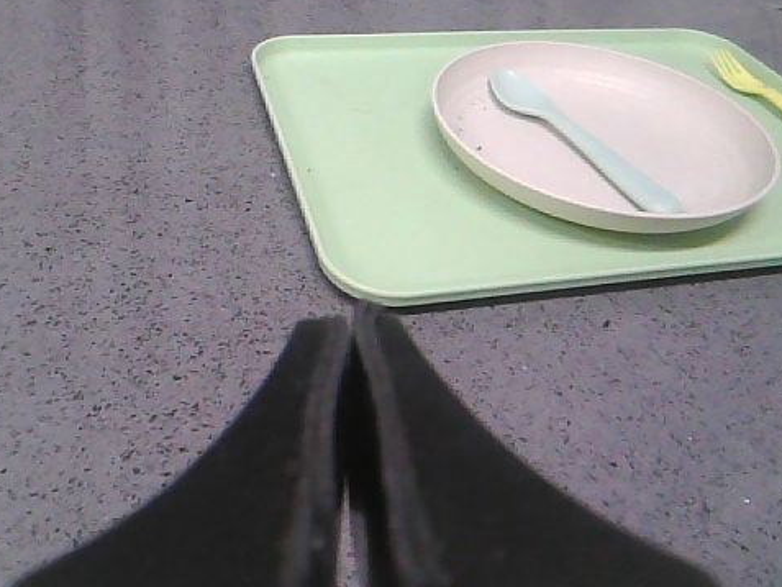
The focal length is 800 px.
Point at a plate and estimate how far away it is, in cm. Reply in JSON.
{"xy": [679, 128], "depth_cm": 51.1}
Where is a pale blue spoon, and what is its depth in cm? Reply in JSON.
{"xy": [515, 92], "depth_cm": 52.1}
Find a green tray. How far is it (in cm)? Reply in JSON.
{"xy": [405, 227], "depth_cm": 41.5}
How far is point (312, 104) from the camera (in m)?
0.51
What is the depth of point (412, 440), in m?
0.08
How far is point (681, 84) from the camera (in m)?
0.52
